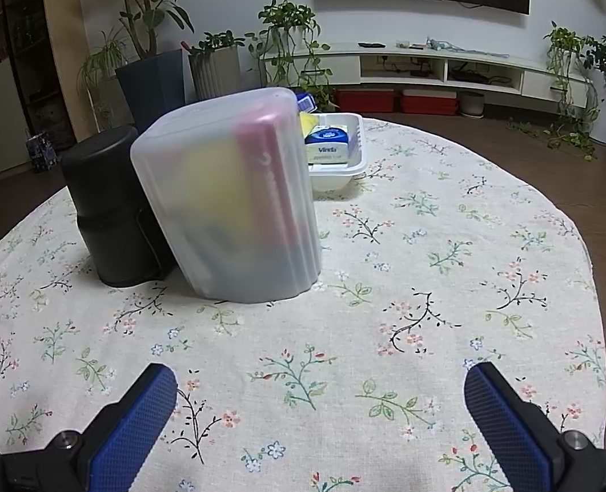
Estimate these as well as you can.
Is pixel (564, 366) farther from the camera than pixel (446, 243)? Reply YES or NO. NO
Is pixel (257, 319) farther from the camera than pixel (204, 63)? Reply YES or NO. NO
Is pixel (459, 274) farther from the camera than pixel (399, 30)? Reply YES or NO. NO
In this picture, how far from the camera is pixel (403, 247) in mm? 272 mm, roughly.
